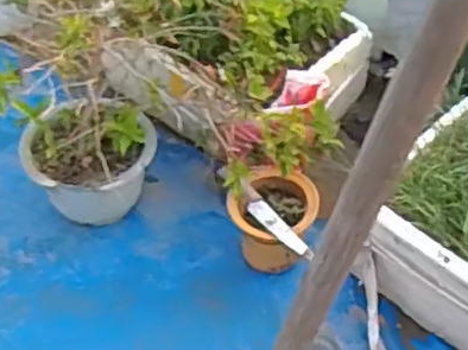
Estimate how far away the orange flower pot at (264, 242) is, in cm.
162.4
